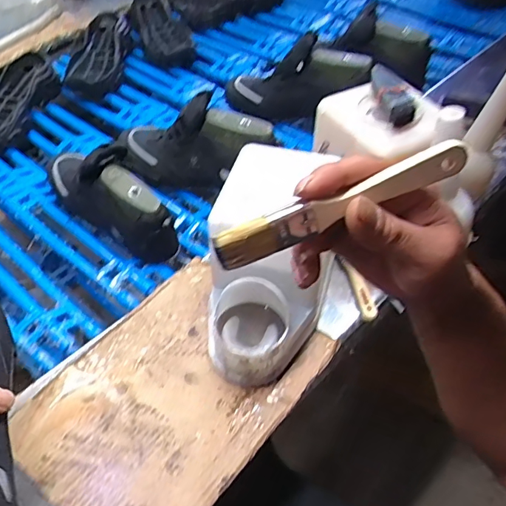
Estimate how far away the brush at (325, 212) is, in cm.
29.2
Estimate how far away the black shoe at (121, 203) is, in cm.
75.0
